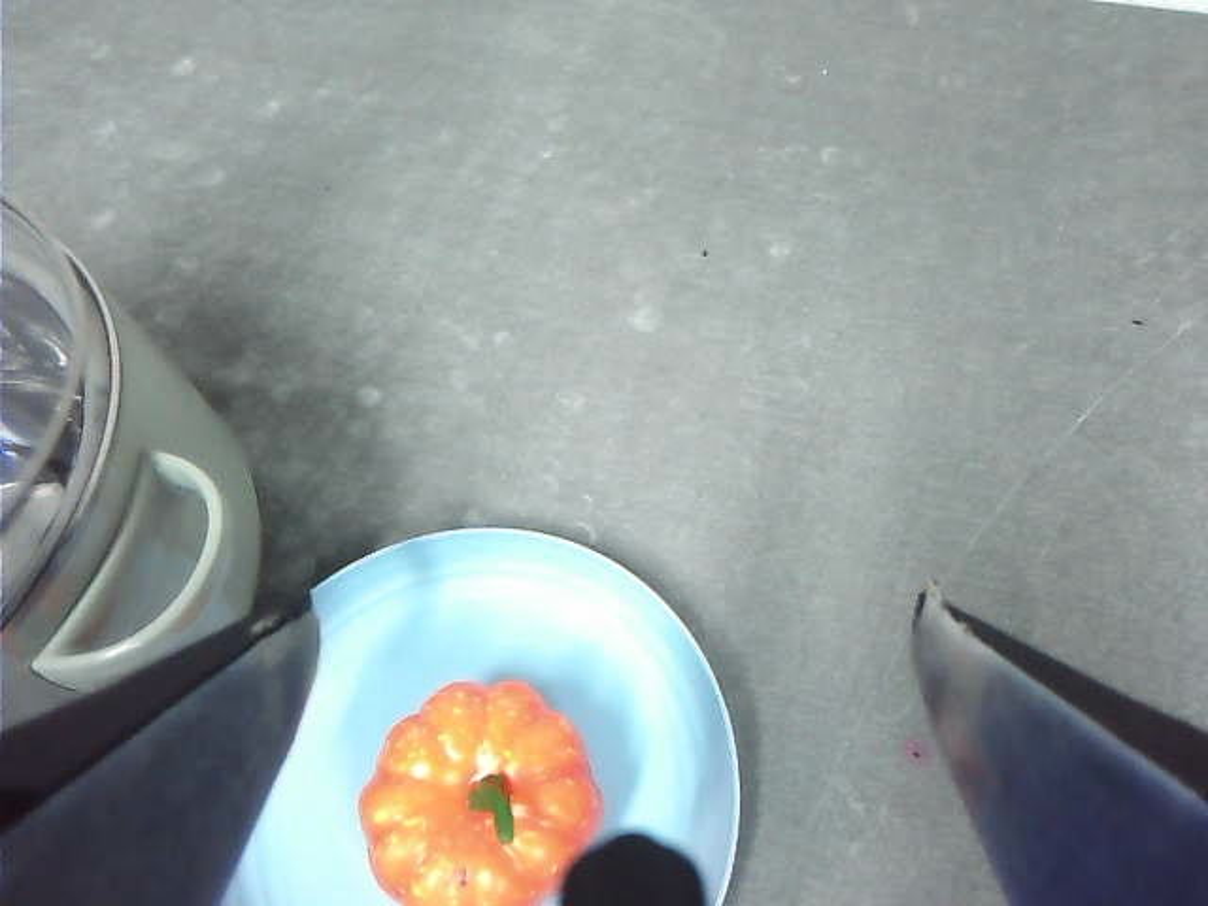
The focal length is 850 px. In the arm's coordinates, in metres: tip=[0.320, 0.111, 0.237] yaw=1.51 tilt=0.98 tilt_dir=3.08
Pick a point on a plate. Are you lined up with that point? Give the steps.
Plate: pixel (484, 604)
Where the gripper would land if lowered vertically: (608, 857)
Offset right in the picture ≈ -0.055 m
Offset up in the picture ≈ 0.096 m
Picture right, in the arm's axes = (cos(yaw), sin(yaw)) = (cos(1.51), sin(1.51)) = (0.061, 0.998)
Picture up, in the arm's axes = (-sin(yaw), cos(yaw)) = (-0.998, 0.061)
Move = offset right × picture right + offset up × picture up = -0.055 × (0.061, 0.998) + 0.096 × (-0.998, 0.061) = (-0.099, -0.049) m
New position = tip + move = (0.320, 0.111) + (-0.099, -0.049) = (0.221, 0.062) m
Distance to move = √((-0.099)² + (-0.049)²) = 0.110 m
Lined up (within 0.02 m)? 0.110 ≥ 0.02, so no
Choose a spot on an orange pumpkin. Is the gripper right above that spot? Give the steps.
Orange pumpkin: pixel (480, 803)
Where the gripper would land if lowered vertically: (608, 857)
Offset right in the picture ≈ -0.040 m
Offset up in the picture ≈ 0.006 m
Picture right, in the arm's axes = (cos(yaw), sin(yaw)) = (cos(1.51), sin(1.51)) = (0.061, 0.998)
Picture up, in the arm's axes = (-sin(yaw), cos(yaw)) = (-0.998, 0.061)
Move = offset right × picture right + offset up × picture up = -0.040 × (0.061, 0.998) + 0.006 × (-0.998, 0.061) = (-0.008, -0.040) m
New position = tip + move = (0.320, 0.111) + (-0.008, -0.040) = (0.312, 0.071) m
Distance to move = √((-0.008)² + (-0.040)²) = 0.041 m
Lined up (within 0.02 m)? 0.041 ≥ 0.02, so no
